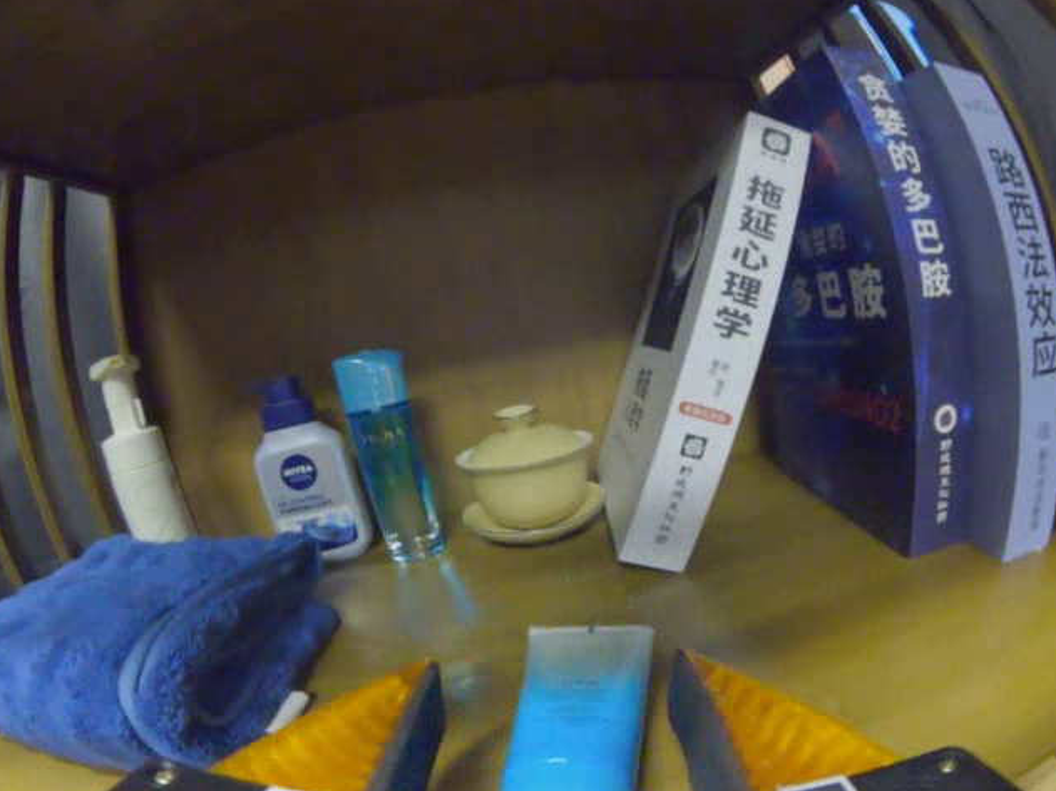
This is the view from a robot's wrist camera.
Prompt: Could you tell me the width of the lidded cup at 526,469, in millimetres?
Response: It measures about 69 mm.

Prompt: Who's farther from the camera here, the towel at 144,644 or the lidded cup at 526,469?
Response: Farther: the lidded cup

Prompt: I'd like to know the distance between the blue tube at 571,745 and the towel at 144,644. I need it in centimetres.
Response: Roughly 12.8 cm in a straight line.

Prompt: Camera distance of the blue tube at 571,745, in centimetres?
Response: Its depth is about 11.3 cm.

